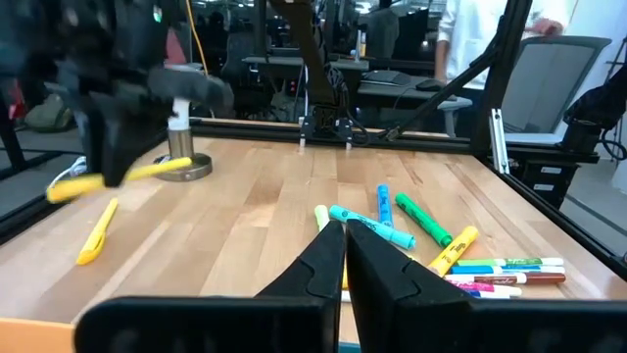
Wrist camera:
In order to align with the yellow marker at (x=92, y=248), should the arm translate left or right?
Left.
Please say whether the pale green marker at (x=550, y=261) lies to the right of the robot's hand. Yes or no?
Yes.
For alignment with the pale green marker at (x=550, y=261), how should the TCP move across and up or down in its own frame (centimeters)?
26.6 centimeters to the right / 16.2 centimeters down.
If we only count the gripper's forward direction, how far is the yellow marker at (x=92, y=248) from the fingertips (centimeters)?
Approx. 20.3 centimeters.
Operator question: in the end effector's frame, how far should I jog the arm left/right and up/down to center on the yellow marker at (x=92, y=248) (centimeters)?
25.9 centimeters to the left / 13.5 centimeters down.
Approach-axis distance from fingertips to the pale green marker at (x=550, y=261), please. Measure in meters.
Approx. 0.221 meters.
